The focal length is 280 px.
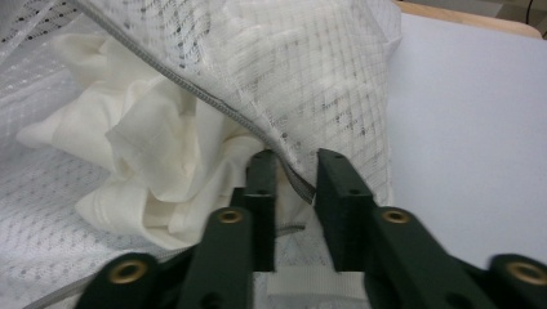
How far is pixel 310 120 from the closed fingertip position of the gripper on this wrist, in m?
0.02

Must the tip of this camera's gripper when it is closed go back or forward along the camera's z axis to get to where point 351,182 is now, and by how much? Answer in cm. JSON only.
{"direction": "back", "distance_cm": 3.1}

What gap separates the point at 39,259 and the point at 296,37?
16.2cm

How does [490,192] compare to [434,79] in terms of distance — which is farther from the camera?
[434,79]

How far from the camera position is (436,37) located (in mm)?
289

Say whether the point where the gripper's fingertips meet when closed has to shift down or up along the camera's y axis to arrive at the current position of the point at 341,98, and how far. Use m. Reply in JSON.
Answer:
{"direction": "up", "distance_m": 0.031}

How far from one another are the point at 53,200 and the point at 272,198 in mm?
152

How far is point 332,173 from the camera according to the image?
8.7 centimetres

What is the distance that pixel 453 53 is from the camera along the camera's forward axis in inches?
10.62

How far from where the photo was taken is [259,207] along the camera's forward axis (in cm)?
7.7

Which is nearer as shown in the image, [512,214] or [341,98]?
[341,98]

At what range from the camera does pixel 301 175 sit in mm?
102

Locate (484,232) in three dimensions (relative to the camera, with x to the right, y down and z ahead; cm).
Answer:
(11.4, 4.2, 15.0)

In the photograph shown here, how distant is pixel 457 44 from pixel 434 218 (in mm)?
217

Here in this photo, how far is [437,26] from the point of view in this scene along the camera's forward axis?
30.7cm

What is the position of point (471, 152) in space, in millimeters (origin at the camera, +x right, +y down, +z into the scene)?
(134, -1, 187)

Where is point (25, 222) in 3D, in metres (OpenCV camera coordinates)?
(-0.136, 0.037, 0.152)

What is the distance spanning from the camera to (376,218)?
69mm

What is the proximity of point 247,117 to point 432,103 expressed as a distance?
0.19 m

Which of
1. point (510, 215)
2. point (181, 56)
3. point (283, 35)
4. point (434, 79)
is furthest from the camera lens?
point (434, 79)

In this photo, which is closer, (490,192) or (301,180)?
(301,180)

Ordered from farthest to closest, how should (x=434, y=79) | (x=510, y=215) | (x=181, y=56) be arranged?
1. (x=434, y=79)
2. (x=510, y=215)
3. (x=181, y=56)

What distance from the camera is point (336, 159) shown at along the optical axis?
95mm

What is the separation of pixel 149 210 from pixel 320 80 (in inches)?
3.83

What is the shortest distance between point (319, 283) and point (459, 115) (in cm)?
18.4

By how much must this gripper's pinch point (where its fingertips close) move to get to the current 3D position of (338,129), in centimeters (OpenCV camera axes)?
(1.8, -1.7, 0.1)

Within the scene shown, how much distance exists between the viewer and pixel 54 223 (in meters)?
0.15
